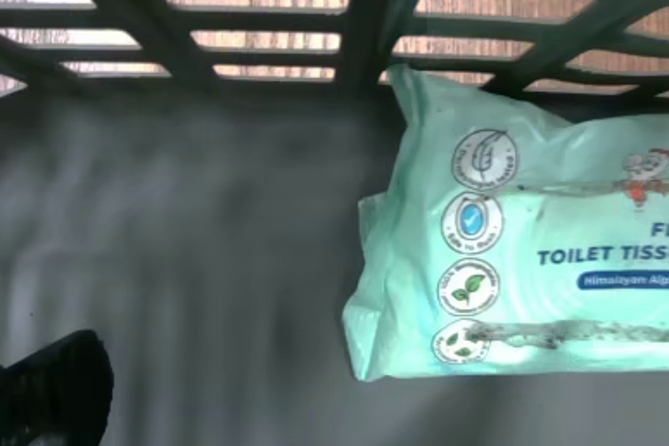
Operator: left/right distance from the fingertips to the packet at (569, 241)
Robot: right: 3.9 cm
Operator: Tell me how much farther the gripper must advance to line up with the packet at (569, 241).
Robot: 3.7 cm
